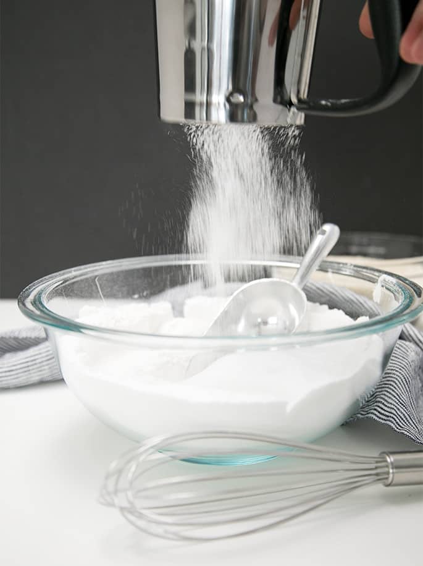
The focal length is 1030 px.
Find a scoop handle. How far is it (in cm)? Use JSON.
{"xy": [316, 253], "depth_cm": 69.9}
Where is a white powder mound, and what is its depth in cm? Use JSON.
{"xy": [222, 383], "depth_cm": 56.3}
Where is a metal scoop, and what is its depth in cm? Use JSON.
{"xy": [268, 301], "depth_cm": 70.5}
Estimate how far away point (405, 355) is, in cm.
68.3
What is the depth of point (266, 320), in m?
0.70
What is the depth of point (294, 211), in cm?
76.5
